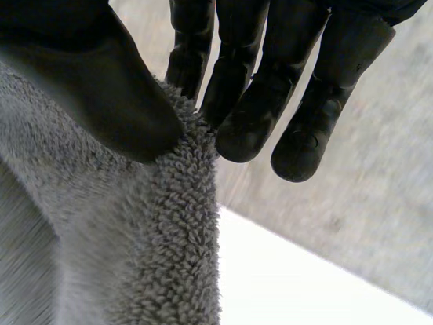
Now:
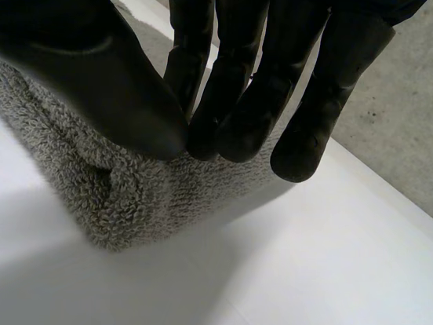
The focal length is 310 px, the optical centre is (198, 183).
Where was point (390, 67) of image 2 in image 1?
[337, 178]
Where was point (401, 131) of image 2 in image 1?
[367, 233]
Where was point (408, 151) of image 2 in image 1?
[380, 251]
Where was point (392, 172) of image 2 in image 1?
[373, 273]
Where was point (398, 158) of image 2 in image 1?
[373, 260]
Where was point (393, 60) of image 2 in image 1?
[337, 171]
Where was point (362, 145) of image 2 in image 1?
[336, 252]
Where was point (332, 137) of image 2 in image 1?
[305, 249]
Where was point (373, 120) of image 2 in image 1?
[338, 227]
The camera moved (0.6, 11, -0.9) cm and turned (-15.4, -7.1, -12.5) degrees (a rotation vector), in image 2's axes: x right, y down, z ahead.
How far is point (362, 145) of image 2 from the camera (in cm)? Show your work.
Same point in image 1: (336, 252)
Lens distortion: small
With the camera's turn undone = (336, 252) rotated by (15.4, 7.1, 12.5) degrees = (369, 203)
Parallax in y = 203 − 145 = 58 px
Pixels from centre = 203 − 183 = 20 px
Depth = (focal length × move down − pixels from centre × move ahead) / parallax = (310 × 11 − 20 × (-0.9)) / 58 = (3410 − (-18)) / 58 = 3428 / 58 = 59.1 cm
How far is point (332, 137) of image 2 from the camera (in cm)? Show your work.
Same point in image 1: (305, 249)
Lens distortion: small
With the camera's turn undone = (305, 249) rotated by (15.4, 7.1, 12.5) degrees = (337, 193)
Parallax in y = 193 − 137 = 56 px
Pixels from centre = 193 − 183 = 10 px
Depth = (focal length × move down − pixels from centre × move ahead) / parallax = (310 × 11 − 10 × (-0.9)) / 56 = (3410 − (-9)) / 56 = 3419 / 56 = 61.1 cm
